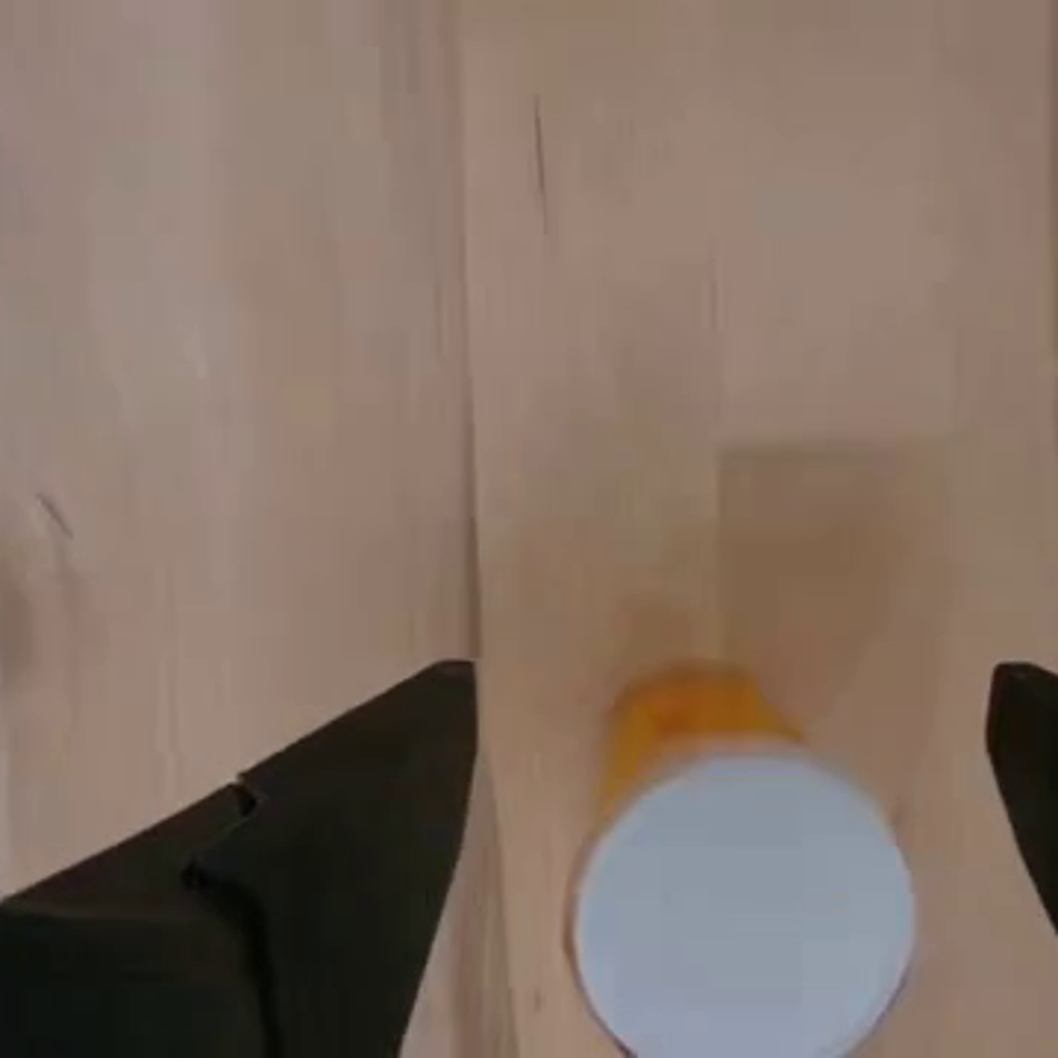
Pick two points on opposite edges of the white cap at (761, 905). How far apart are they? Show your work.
Actual span: about 4.3 cm
Edge pixels: (577, 905), (912, 905)
Span in pixels = 912 - 577 = 335 px
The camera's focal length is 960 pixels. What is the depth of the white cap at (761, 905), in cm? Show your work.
Distance = focal length * actual span / span in pixels = 960 * 4.3 / 335 = 12.3 cm
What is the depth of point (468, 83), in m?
0.174
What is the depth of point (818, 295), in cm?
18.1
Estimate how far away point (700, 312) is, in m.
0.180
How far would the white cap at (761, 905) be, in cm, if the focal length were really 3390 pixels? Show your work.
Distance = focal length * actual span / span in pixels = 3390 * 4.3 / 335 = 43.5 cm
